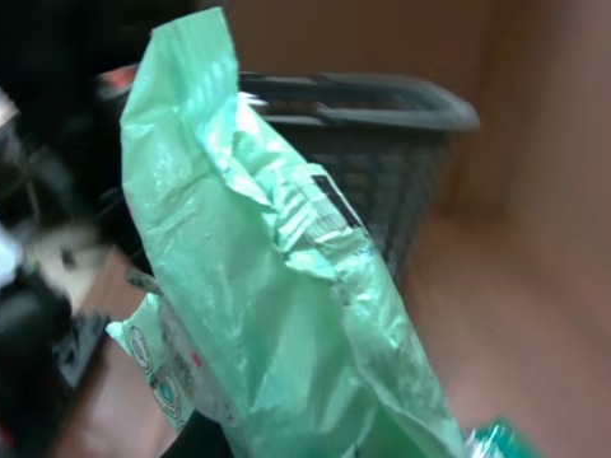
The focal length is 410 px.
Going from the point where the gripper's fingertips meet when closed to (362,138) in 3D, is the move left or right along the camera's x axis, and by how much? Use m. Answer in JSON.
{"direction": "right", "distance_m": 0.065}

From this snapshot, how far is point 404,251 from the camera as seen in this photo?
0.545m

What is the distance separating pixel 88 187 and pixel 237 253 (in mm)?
172

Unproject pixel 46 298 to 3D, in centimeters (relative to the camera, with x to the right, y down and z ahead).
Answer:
(-21.4, 5.7, 32.3)

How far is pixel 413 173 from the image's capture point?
0.469m

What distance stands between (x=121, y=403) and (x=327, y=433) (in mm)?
435

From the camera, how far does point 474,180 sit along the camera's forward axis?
2.934 ft

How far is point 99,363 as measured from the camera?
46.4 cm

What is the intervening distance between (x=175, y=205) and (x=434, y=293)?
60.3 cm

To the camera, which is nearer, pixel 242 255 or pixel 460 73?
pixel 242 255

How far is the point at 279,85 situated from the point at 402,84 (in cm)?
15.1

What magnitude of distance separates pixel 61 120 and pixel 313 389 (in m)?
0.185

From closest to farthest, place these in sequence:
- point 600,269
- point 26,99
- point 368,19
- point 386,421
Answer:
point 386,421, point 26,99, point 600,269, point 368,19

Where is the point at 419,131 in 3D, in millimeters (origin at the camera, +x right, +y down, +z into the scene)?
(115, -100, 432)

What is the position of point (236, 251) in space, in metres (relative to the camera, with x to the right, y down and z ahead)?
(-0.012, 0.004, 0.073)

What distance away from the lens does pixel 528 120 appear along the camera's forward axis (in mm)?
824

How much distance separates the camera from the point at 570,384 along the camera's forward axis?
19.31 inches

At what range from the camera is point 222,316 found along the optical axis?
0.071 meters

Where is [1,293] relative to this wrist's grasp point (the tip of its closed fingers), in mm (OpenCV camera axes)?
(-228, 16, 206)

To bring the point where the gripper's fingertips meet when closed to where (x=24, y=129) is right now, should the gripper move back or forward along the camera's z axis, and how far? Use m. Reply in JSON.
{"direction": "forward", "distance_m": 0.097}

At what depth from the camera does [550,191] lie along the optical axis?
0.780m

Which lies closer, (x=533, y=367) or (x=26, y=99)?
(x=26, y=99)

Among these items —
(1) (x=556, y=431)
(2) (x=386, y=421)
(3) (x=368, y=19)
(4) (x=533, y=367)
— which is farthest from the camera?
(3) (x=368, y=19)

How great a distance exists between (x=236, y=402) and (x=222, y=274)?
0.022 metres

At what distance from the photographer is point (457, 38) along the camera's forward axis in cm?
77.0

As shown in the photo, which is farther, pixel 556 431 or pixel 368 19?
pixel 368 19

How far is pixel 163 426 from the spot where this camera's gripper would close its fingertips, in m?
0.374
